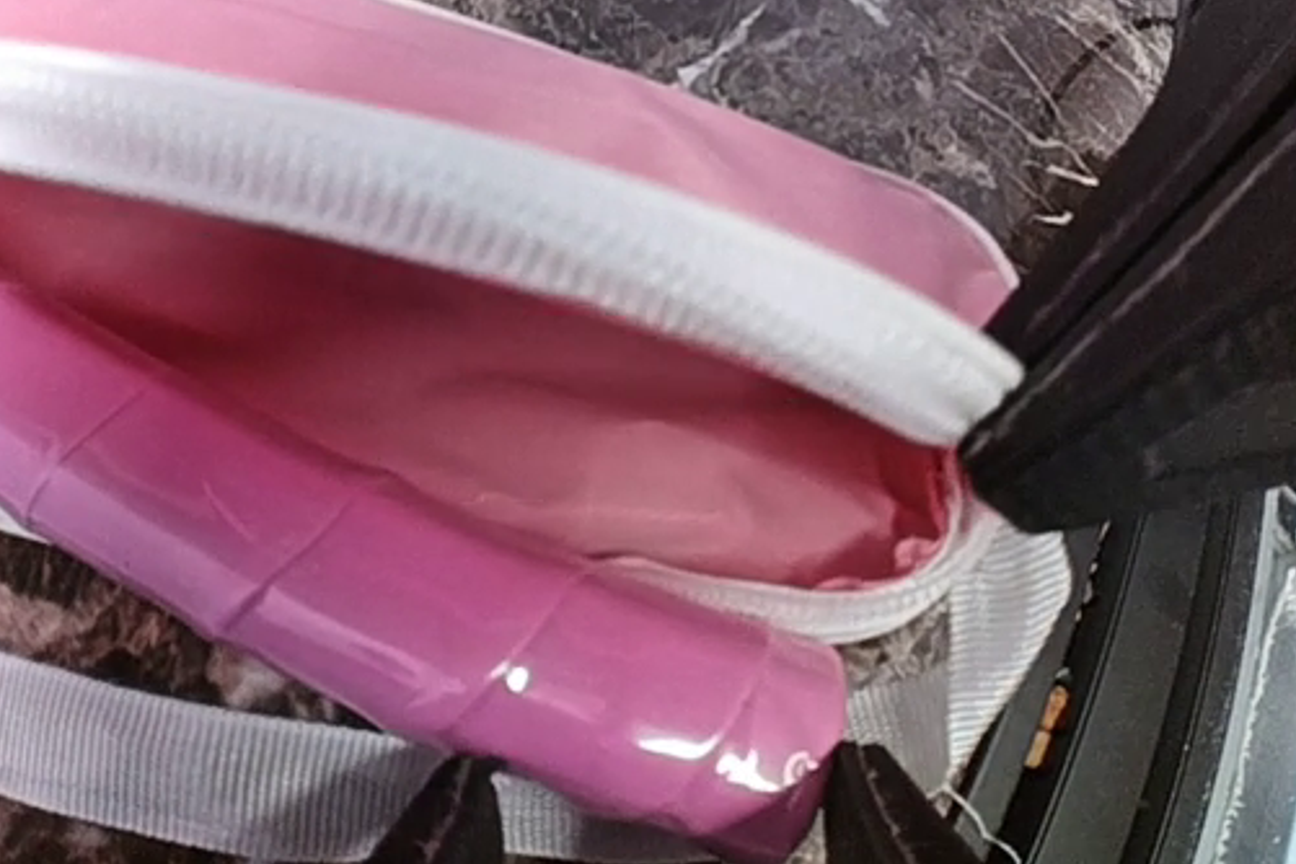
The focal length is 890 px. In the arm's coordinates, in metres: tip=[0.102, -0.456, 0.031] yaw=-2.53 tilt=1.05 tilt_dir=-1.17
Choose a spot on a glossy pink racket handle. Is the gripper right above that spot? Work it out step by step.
Glossy pink racket handle: pixel (658, 710)
Going straight down, the gripper lands at: (666, 789)
Error right in the image ≈ -0.006 m
Error up in the image ≈ 0.008 m
Image right, in the arm's axes = (cos(yaw), sin(yaw)) = (cos(-2.53), sin(-2.53)) = (-0.819, -0.574)
Image up, in the arm's axes = (-sin(yaw), cos(yaw)) = (0.574, -0.819)
Move = error right * image right + error up * image up = -0.006 * (-0.819, -0.574) + 0.008 * (0.574, -0.819) = (0.010, -0.003) m
New position = tip + move = (0.102, -0.456) + (0.010, -0.003) = (0.112, -0.459) m
Length of the move = sqrt(0.010^2 + (-0.003)^2) = 0.010 m
Lined up (within 0.02 m)? 0.010 < 0.02, so yes
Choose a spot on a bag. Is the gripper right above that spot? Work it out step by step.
Bag: pixel (521, 394)
Going straight down, the gripper lands at: (666, 789)
Error right in the image ≈ -0.019 m
Error up in the image ≈ 0.050 m
Image right, in the arm's axes = (cos(yaw), sin(yaw)) = (cos(-2.53), sin(-2.53)) = (-0.819, -0.574)
Image up, in the arm's axes = (-sin(yaw), cos(yaw)) = (0.574, -0.819)
Move = error right * image right + error up * image up = -0.019 * (-0.819, -0.574) + 0.050 * (0.574, -0.819) = (0.044, -0.030) m
New position = tip + move = (0.102, -0.456) + (0.044, -0.030) = (0.146, -0.486) m
Length of the move = sqrt(0.044^2 + (-0.030)^2) = 0.053 m
Lined up (within 0.02 m)? 0.053 >= 0.02, so no
